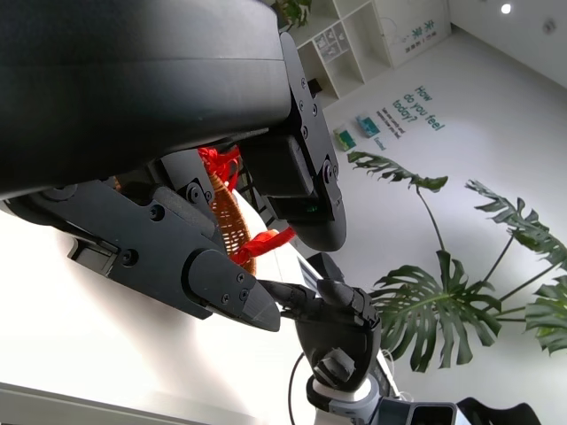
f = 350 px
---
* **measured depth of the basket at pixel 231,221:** 0.43 meters.
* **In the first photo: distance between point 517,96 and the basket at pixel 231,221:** 3.31 meters.
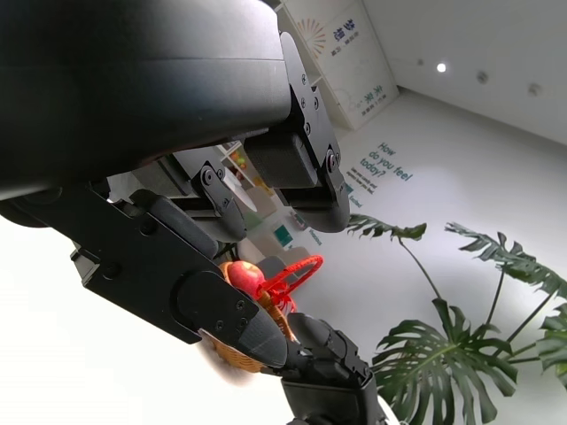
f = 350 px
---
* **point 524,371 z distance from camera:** 1.97 meters.
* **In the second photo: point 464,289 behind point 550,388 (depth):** 0.58 meters.
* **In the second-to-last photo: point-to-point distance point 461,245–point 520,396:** 0.99 meters.
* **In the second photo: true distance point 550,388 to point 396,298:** 1.04 meters.
